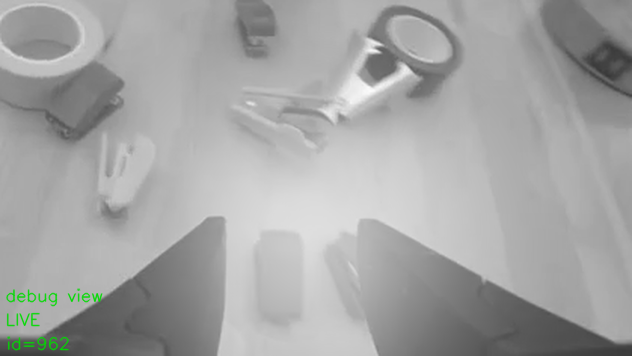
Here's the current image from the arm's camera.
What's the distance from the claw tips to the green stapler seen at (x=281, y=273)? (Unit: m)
0.102
